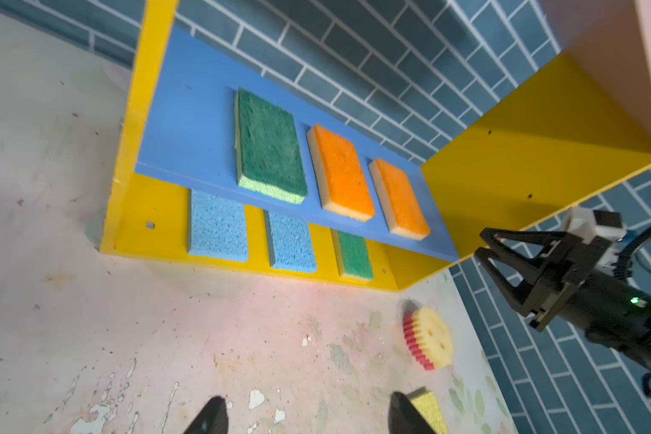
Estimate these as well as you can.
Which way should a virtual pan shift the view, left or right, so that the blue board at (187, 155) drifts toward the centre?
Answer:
left
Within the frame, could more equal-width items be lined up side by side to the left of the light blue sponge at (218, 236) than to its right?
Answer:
no
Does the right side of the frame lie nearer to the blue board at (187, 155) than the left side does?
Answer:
no
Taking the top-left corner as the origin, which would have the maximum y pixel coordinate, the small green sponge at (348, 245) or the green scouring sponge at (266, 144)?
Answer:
the small green sponge
